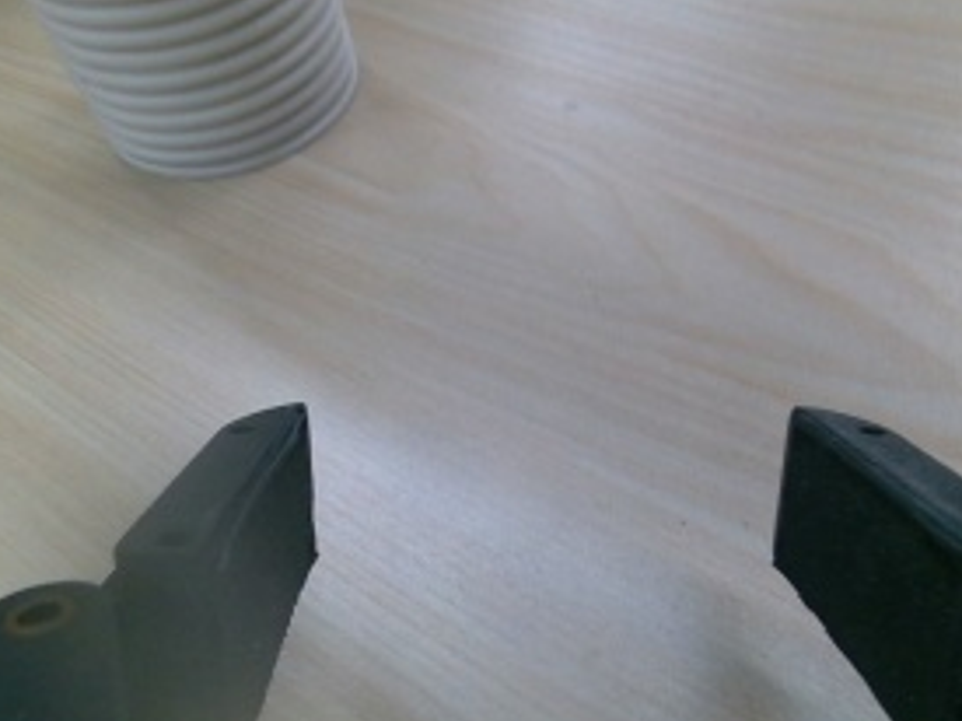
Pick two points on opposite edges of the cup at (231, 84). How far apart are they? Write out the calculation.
True span ≈ 6.8 cm
Opposite edges: (75, 84), (355, 84)
Span in the image = 355 − 75 = 280 px
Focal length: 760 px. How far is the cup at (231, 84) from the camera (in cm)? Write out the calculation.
Distance from the camera = focal length × true span ÷ span in the image = 760 × 6.8 ÷ 280 = 18.5 cm
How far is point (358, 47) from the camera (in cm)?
22.2
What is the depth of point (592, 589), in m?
0.129
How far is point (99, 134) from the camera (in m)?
0.212
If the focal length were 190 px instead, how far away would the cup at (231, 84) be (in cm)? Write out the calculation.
Distance from the camera = focal length × true span ÷ span in the image = 190 × 6.8 ÷ 280 = 4.6 cm
